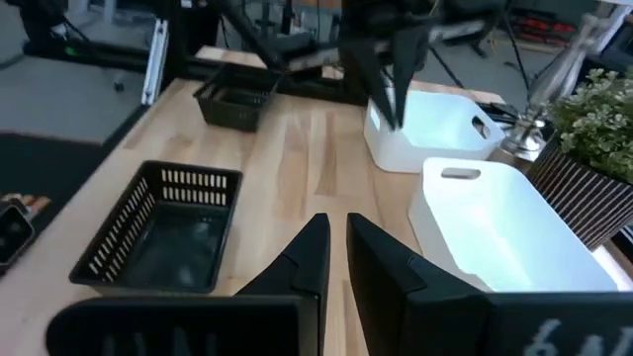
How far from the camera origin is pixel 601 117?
0.352 meters

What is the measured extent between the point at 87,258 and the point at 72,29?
57.8 cm

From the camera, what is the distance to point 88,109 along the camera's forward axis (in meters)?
1.819

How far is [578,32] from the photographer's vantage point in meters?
0.464

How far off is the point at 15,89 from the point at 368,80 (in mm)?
2425

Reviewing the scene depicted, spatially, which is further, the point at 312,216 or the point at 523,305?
the point at 312,216

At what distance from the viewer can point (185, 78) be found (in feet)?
2.086

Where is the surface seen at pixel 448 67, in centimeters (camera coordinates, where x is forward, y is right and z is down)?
(316.9, 131.7, -108.6)

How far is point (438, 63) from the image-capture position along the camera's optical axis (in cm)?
326.1

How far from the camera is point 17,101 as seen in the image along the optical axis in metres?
1.778

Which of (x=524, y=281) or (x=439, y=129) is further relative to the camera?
(x=439, y=129)

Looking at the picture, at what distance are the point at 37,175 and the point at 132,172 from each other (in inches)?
54.82

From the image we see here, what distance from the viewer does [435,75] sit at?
9.789 ft

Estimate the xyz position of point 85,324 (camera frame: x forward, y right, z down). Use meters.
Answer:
(0.034, -0.025, 0.016)

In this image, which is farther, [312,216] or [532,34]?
[532,34]

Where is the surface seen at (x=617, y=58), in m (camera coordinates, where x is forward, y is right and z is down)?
(2.932, 2.766, -1.088)

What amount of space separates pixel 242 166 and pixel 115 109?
179.2cm

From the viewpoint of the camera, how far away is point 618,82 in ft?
1.198

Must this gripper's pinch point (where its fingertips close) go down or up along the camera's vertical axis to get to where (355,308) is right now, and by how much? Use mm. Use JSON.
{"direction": "down", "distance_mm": 111}

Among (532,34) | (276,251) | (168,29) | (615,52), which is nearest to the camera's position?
(276,251)

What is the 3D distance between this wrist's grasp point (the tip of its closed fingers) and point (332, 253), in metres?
0.268

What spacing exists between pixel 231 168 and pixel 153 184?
0.367ft

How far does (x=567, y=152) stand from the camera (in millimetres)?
396

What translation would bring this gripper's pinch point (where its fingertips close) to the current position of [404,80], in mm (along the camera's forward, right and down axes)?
(152, 62, -97)

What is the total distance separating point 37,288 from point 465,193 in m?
0.490

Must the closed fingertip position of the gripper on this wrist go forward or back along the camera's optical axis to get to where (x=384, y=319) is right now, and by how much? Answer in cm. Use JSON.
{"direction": "back", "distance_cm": 3.8}

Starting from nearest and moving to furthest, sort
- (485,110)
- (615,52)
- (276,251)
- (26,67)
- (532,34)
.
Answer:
(276,251)
(485,110)
(26,67)
(615,52)
(532,34)
